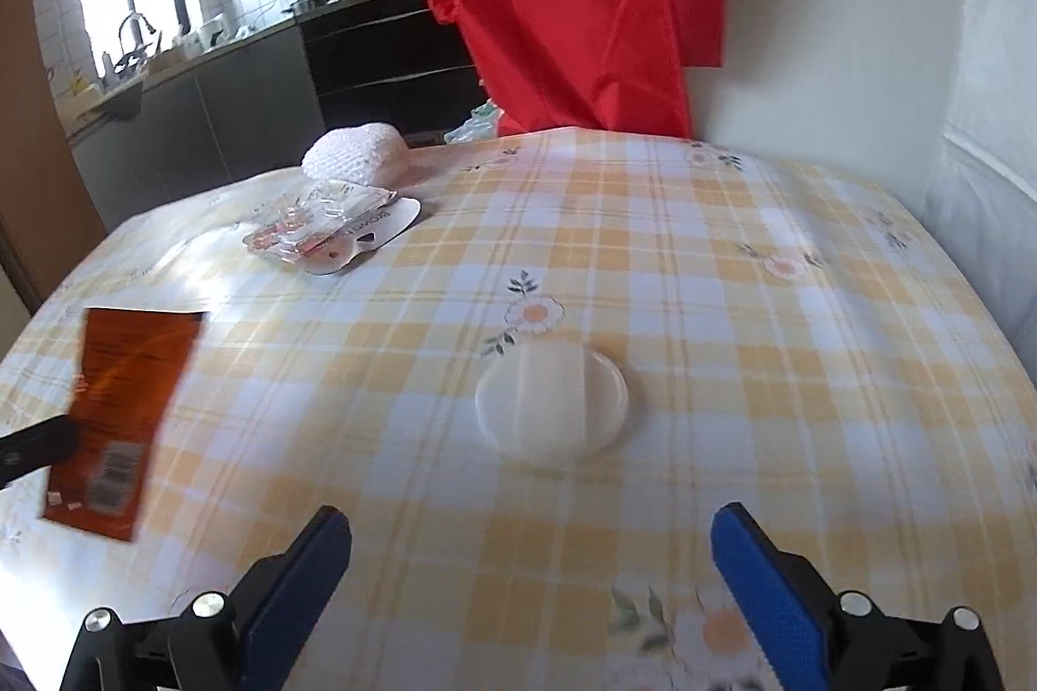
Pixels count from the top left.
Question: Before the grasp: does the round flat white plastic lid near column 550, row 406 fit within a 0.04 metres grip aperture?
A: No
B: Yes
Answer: A: No

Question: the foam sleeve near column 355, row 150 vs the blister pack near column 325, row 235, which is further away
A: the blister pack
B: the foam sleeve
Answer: B: the foam sleeve

